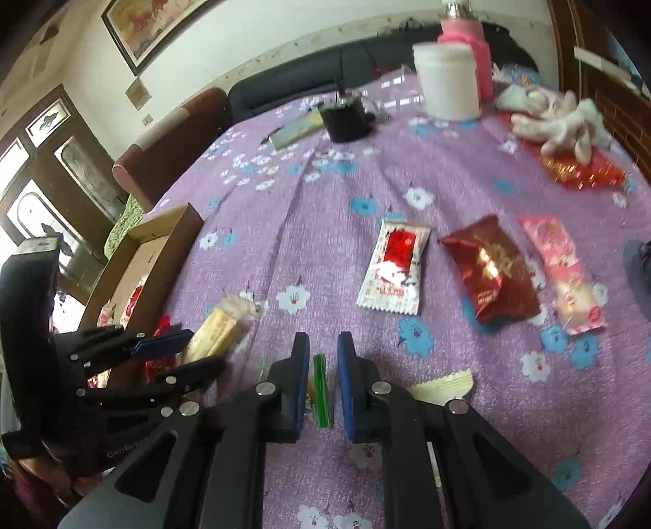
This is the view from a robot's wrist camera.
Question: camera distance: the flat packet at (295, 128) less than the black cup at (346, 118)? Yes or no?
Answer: No

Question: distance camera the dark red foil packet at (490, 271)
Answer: About 11.7 centimeters

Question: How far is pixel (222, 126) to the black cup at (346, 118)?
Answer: About 156.4 centimeters

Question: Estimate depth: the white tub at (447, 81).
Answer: About 20.8 centimeters

